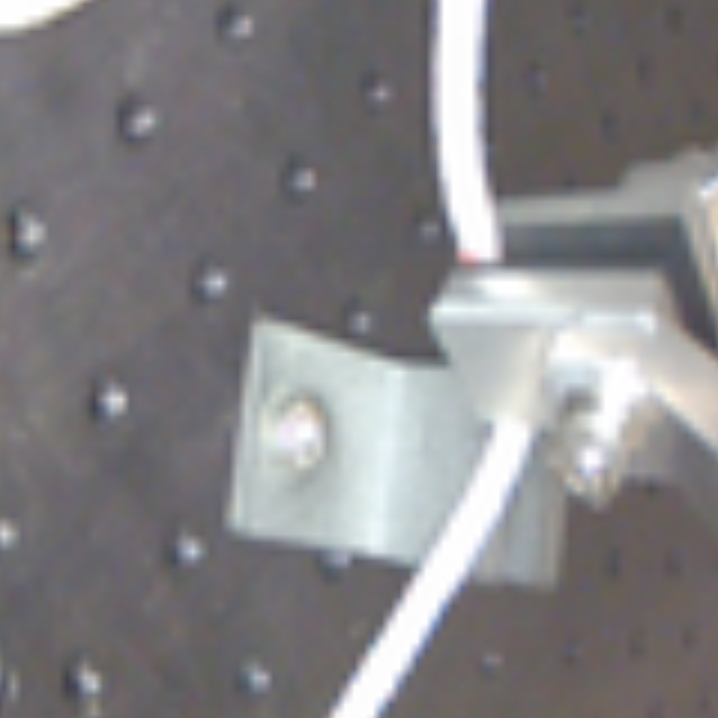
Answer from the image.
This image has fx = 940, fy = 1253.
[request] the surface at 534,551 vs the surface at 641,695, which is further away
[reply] The surface at 641,695
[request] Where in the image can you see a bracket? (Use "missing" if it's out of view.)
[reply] 390,453
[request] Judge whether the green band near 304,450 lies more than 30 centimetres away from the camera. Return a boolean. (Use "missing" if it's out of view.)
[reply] missing
